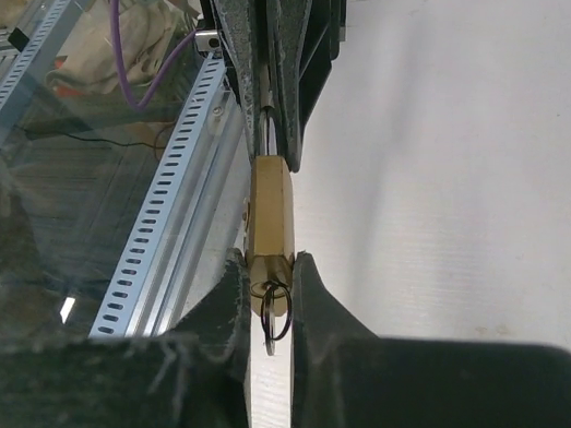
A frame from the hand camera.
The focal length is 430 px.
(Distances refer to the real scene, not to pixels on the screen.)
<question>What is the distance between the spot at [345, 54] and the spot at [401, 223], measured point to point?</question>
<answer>20.5 centimetres.</answer>
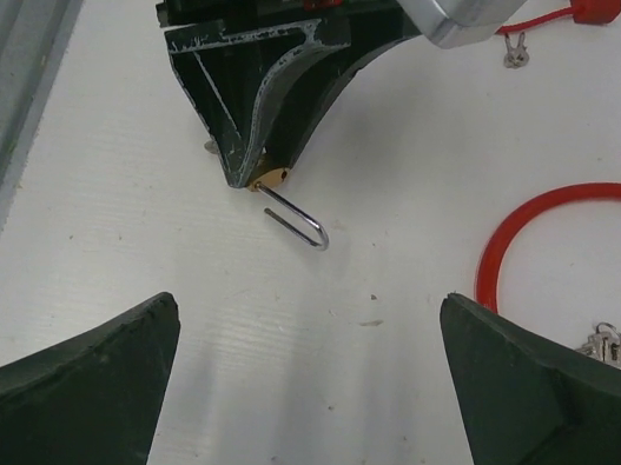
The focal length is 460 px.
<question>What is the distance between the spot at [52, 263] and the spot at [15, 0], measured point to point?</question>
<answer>19.9 centimetres.</answer>
